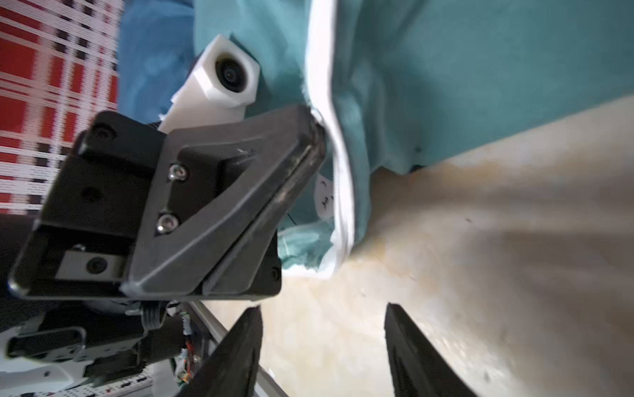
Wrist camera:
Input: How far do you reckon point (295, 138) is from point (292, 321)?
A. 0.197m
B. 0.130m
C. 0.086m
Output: A
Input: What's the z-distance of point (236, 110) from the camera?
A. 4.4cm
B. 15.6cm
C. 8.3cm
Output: B
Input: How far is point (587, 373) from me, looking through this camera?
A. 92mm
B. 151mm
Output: A
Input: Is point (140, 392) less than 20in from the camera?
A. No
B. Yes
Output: A
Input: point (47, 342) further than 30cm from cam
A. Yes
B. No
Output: B
